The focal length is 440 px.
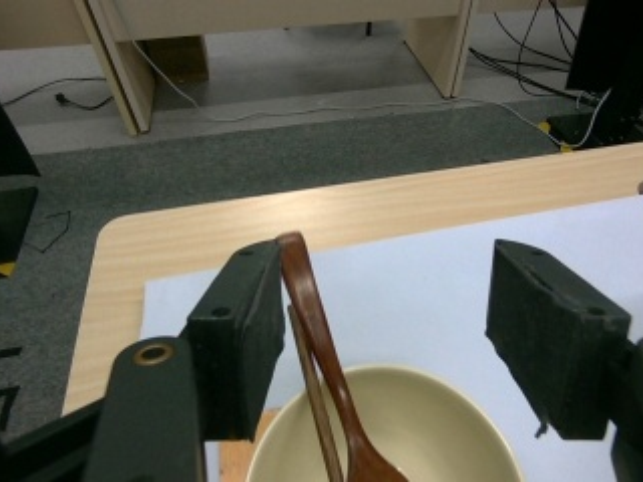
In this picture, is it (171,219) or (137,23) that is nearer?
(171,219)

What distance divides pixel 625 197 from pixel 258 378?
0.467 m

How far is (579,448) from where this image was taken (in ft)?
0.819

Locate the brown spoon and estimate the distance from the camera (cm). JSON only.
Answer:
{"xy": [312, 302], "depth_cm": 21.7}

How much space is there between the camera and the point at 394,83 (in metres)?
1.834

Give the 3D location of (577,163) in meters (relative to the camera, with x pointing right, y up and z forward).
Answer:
(0.278, 0.084, 0.453)

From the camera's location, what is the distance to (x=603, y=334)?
0.218 ft

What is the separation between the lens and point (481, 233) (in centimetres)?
36.6

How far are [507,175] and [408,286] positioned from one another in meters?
0.198

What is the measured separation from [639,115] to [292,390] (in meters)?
1.708

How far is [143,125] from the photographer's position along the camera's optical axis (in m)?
1.610

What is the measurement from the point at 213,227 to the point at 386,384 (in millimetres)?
245

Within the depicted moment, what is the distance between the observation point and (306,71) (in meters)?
1.915

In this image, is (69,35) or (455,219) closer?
(455,219)

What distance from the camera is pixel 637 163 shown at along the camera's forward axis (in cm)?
45.0

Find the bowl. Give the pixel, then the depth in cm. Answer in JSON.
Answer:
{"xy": [429, 422], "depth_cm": 22.6}

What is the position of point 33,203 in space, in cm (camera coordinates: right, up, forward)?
(-86.9, 11.2, 137.0)

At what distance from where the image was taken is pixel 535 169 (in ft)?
1.473

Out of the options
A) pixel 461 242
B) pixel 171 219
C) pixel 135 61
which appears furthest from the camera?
pixel 135 61
